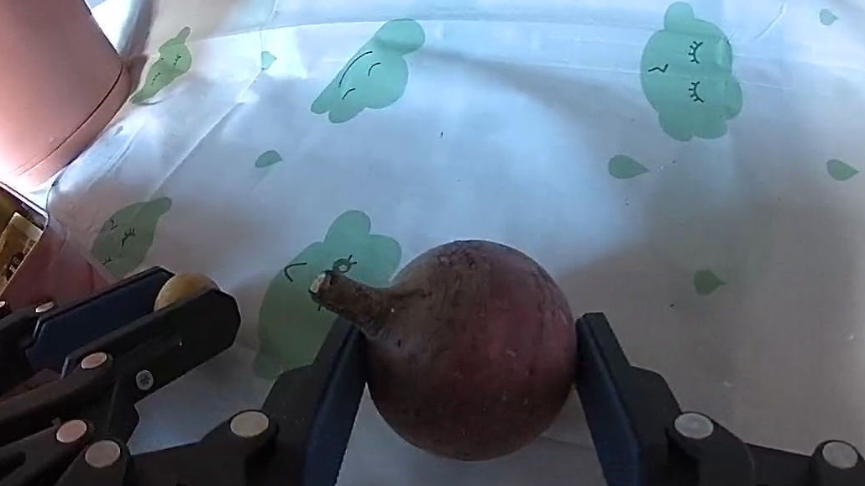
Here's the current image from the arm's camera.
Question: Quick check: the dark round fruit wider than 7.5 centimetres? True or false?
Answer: false

